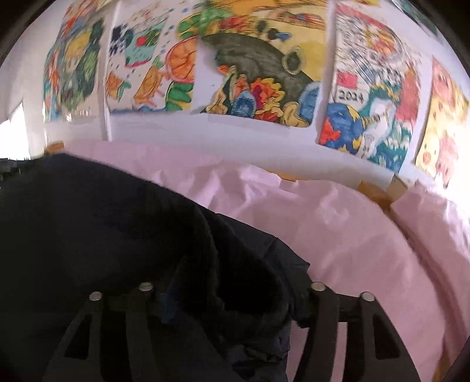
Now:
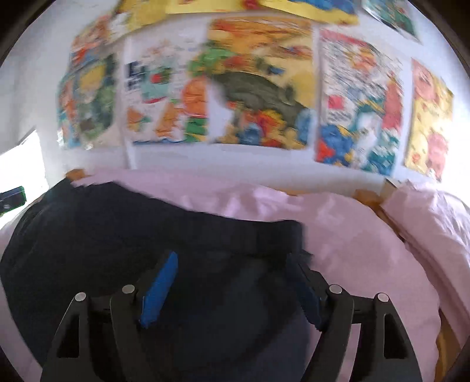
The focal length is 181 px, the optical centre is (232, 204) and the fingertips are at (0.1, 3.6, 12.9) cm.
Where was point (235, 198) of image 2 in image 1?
[215, 178]
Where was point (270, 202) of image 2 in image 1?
[259, 185]
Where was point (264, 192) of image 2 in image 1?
[253, 173]
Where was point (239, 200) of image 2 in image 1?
[219, 180]
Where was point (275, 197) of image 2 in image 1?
[265, 179]
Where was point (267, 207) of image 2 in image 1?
[255, 192]
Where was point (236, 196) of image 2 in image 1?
[217, 176]
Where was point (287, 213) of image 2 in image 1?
[278, 201]
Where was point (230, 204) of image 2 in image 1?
[208, 185]
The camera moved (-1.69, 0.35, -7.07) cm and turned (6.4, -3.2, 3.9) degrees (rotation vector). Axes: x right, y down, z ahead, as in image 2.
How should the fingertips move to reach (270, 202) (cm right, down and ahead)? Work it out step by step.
Same point in image 1: (259, 185)
Lens distortion: small
Without the rotation = (259, 185) rotated by (-6.4, 3.2, -3.9) degrees = (269, 203)
Parallax in x = 269 - 270 = -1 px, too small to triangulate
Estimated depth ≈ 36.1 cm
Right of the camera ≈ 7.8 cm
Down from the camera ≈ -0.4 cm
From the fingertips = (right, down, depth) - fingertips = (7.8, -0.4, 36.1) - (0.1, 3.6, 12.9) = (7.7, -4.0, 23.2) cm
Between the fingers? no
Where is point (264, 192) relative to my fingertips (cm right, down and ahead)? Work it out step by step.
Same point in image 1: (253, 173)
Lens distortion: small
Without the rotation = (253, 173) rotated by (-6.4, 3.2, -3.9) degrees = (262, 192)
Parallax in x = 262 - 264 = -2 px, too small to triangulate
Estimated depth ≈ 37.8 cm
Right of the camera ≈ 6.9 cm
Down from the camera ≈ -2.6 cm
From the fingertips = (right, down, depth) - fingertips = (6.9, -2.6, 37.8) - (0.1, 3.6, 12.9) = (6.8, -6.2, 24.9) cm
Between the fingers? no
